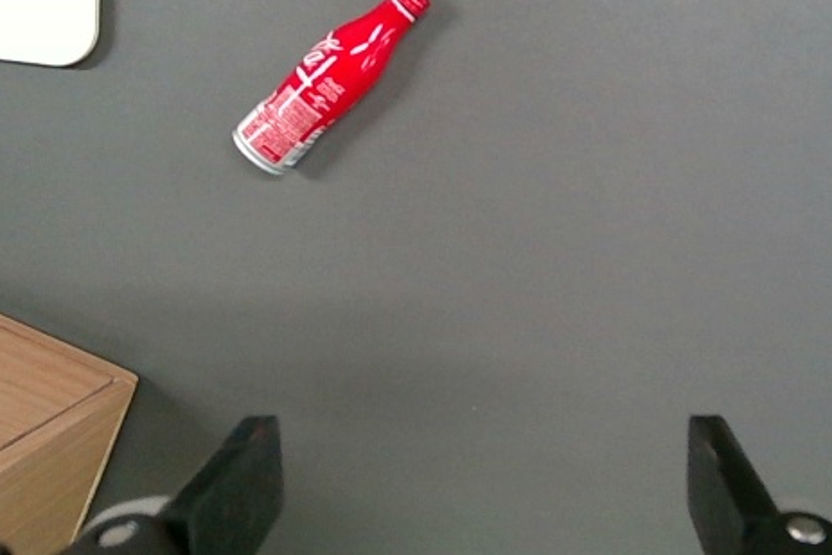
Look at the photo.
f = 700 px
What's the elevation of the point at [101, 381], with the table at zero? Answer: 4.0 cm
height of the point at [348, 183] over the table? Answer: 0.0 cm
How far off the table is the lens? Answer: 58.4 cm
